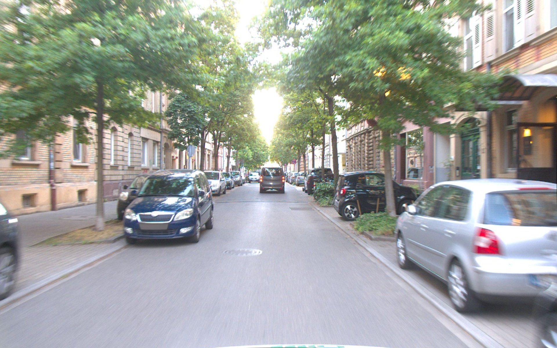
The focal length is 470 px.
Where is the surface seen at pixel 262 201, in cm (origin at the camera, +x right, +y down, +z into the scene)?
(-114, 160, 2616)

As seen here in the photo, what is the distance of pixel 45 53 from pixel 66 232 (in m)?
4.55

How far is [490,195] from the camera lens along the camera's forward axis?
517 centimetres

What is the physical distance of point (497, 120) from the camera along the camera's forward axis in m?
14.3

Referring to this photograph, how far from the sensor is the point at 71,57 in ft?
27.9

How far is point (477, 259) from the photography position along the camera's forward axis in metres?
4.99

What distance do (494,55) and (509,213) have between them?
10603 millimetres

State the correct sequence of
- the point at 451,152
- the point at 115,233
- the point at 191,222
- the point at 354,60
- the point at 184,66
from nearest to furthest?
the point at 354,60 → the point at 191,222 → the point at 184,66 → the point at 115,233 → the point at 451,152

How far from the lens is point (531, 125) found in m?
12.1

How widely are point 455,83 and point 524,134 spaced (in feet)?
8.45

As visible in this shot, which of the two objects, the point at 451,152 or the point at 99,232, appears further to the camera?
the point at 451,152

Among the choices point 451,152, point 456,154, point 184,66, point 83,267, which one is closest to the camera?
point 83,267

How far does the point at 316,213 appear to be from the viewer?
1861cm

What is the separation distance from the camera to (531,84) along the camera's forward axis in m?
10.3

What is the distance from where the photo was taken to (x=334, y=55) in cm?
1011

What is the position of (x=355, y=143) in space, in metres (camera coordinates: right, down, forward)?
(5.90, -2.10, 37.96)

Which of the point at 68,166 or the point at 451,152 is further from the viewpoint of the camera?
the point at 451,152

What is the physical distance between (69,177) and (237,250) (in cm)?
1175

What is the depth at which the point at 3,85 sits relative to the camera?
10985 millimetres

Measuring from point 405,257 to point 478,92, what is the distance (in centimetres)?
570

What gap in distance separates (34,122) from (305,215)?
1003 cm

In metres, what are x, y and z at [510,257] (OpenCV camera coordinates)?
(2.39, 0.86, 4.91)

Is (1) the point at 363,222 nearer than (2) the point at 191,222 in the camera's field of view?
No
